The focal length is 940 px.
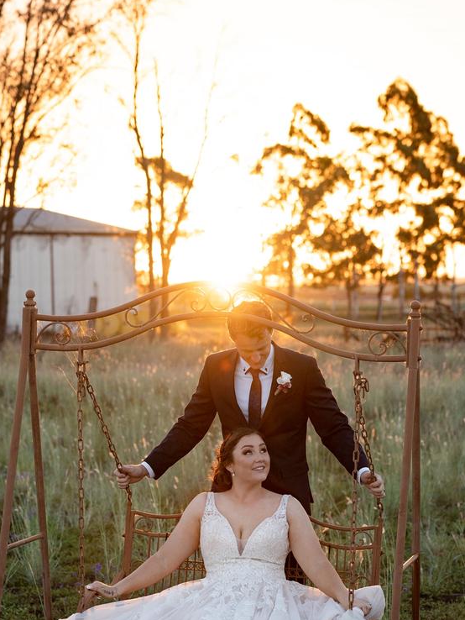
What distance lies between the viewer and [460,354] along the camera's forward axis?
693 inches

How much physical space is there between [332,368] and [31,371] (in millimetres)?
10714

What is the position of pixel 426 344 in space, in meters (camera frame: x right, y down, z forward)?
(4.51, 0.79, 21.92)

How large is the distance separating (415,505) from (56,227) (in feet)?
82.5

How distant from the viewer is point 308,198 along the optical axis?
106 feet

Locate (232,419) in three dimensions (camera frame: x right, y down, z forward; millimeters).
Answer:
(-2, 550, 4708)

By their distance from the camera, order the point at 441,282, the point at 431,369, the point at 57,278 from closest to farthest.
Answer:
1. the point at 431,369
2. the point at 57,278
3. the point at 441,282

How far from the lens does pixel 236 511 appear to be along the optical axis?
4352mm

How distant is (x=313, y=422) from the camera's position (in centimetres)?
473

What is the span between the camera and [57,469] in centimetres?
880

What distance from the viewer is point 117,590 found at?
4285 millimetres

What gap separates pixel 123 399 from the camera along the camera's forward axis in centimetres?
1115

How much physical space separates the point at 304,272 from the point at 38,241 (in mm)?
10394

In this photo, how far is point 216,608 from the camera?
398cm

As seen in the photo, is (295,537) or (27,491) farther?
(27,491)

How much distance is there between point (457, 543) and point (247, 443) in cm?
360

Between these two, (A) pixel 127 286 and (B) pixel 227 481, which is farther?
(A) pixel 127 286

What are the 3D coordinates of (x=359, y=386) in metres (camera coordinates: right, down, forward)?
(0.52, 0.31, 3.85)

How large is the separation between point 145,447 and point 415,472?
15.8 feet

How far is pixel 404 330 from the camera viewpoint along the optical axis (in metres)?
4.01

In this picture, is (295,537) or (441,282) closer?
(295,537)

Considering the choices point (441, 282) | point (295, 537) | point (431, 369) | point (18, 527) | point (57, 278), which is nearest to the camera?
point (295, 537)

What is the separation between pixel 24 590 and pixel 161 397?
496 cm
